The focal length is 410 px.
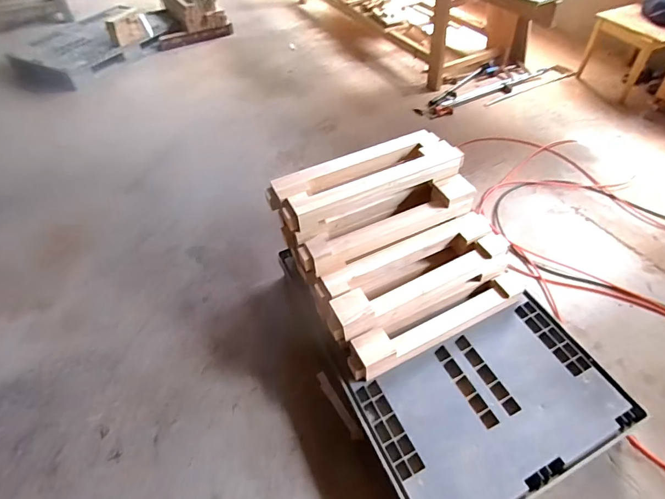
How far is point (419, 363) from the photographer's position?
4.419 ft

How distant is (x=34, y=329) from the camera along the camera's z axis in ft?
5.651

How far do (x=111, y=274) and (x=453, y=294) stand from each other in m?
1.493

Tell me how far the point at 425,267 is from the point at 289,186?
58.0 centimetres

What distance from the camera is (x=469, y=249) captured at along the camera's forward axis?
145.9cm

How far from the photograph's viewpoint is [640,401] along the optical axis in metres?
1.309

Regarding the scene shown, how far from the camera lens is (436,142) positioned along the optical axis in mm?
1510

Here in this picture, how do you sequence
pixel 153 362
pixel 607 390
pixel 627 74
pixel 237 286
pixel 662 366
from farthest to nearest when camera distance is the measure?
pixel 627 74 → pixel 237 286 → pixel 153 362 → pixel 662 366 → pixel 607 390

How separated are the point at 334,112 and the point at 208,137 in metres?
0.821

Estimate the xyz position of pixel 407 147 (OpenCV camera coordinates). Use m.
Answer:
(0.284, -0.383, 1.518)

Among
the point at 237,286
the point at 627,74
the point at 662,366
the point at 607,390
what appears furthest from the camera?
the point at 627,74

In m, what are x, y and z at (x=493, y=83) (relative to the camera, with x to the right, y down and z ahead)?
(1.025, -1.054, 2.522)

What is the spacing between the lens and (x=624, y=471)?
1.186 metres

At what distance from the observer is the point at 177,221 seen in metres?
2.080

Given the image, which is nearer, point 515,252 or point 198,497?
point 198,497

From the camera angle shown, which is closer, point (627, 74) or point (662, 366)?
point (662, 366)

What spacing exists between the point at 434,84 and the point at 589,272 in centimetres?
153.4

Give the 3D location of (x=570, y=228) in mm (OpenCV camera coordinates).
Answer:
(1101, -95, 1816)

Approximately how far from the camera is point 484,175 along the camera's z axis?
2034mm

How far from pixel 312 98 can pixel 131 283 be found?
1697 millimetres

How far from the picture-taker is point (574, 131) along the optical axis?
7.186 ft

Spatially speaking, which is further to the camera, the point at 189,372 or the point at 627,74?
the point at 627,74

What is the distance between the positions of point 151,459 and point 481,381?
1.112 metres
